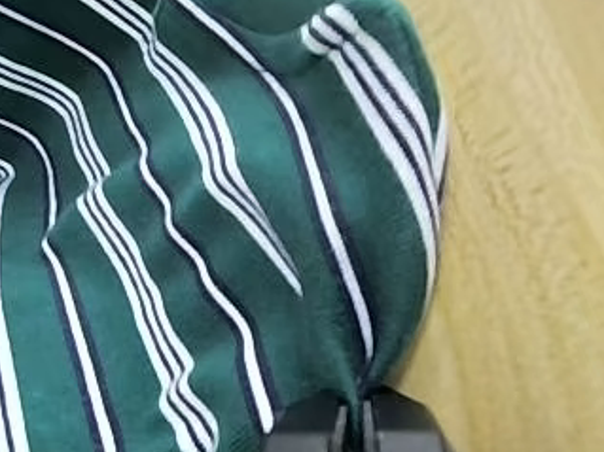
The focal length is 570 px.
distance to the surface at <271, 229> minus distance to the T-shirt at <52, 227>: -41 millimeters
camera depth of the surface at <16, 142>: 169 millimeters
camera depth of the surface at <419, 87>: 104 millimeters
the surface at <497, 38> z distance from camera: 111 millimeters
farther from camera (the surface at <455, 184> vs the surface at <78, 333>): The surface at <78, 333>
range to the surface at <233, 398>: 102 millimeters
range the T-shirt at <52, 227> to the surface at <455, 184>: 99 millimeters
